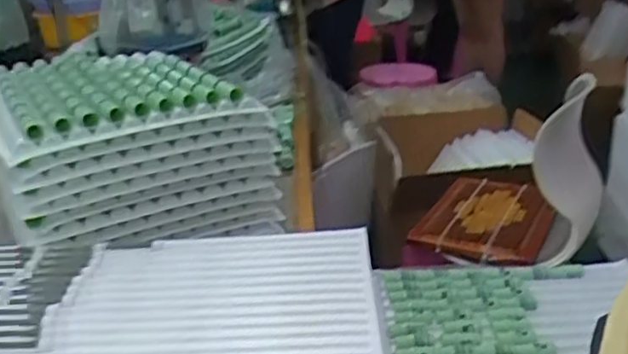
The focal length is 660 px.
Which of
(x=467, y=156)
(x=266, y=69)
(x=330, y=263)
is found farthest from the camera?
(x=467, y=156)

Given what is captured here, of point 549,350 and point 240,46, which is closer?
point 549,350

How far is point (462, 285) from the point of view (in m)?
1.092

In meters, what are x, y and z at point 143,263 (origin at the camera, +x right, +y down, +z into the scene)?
(-0.179, 0.090, 0.687)

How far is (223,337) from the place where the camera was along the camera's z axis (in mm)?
557

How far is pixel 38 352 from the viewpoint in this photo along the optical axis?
0.546 metres

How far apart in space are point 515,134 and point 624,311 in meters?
1.875

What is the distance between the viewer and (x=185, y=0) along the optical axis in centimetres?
113.6

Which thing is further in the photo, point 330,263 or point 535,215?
point 535,215

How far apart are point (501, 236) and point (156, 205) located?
30.30 inches

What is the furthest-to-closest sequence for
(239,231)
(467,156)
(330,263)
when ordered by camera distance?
(467,156) → (239,231) → (330,263)

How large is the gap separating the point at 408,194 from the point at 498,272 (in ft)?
2.116

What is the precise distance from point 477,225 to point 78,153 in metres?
0.879

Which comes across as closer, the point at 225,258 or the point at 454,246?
the point at 225,258

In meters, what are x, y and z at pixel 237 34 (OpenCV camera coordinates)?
(-0.192, -0.356, 1.641)

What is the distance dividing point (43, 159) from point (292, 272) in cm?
30.4

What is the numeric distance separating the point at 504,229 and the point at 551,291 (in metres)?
0.279

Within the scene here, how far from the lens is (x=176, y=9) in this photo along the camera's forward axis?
1.123 meters

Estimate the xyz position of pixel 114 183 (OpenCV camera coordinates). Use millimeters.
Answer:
(-231, 8, 761)

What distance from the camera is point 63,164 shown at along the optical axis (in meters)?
0.724

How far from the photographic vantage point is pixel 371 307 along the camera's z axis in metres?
0.592

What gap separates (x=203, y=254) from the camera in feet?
2.292

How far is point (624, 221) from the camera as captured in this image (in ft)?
6.301
